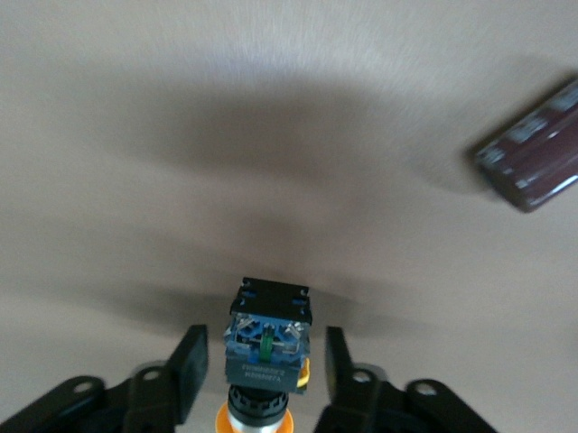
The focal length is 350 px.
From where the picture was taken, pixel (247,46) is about 5 inches away.
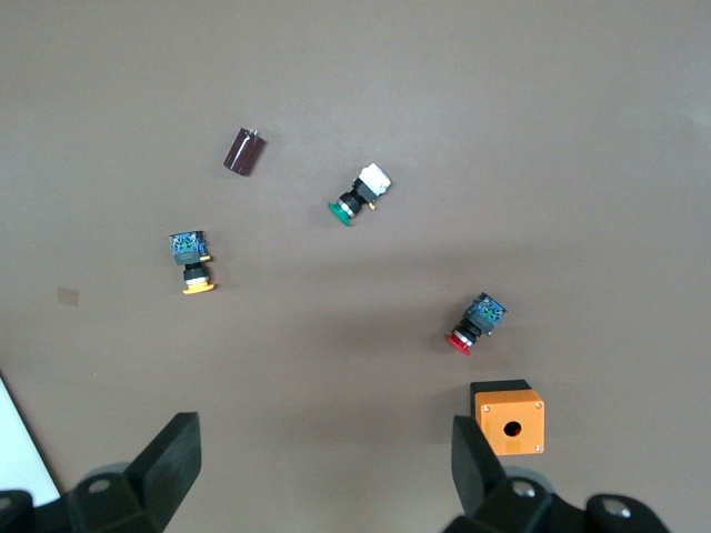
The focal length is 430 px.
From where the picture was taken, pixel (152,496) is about 5 inches away.
